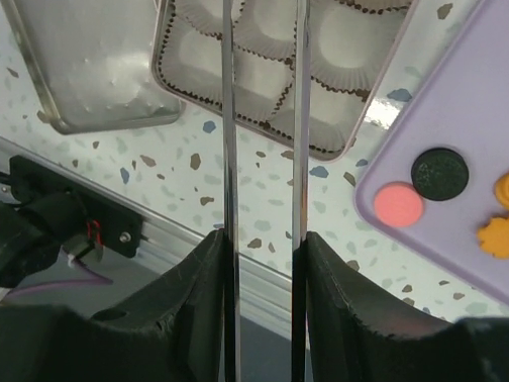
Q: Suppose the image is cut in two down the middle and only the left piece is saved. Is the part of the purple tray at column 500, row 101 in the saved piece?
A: no
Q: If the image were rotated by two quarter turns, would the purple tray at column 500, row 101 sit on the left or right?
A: left
